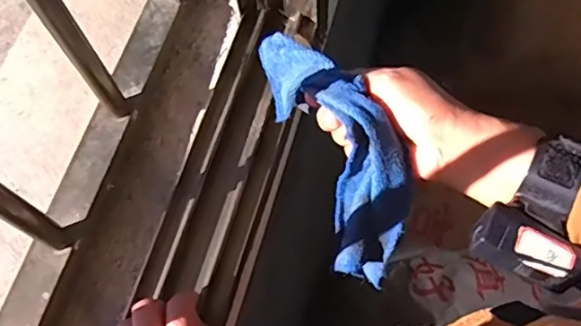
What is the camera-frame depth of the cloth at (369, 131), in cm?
40.9
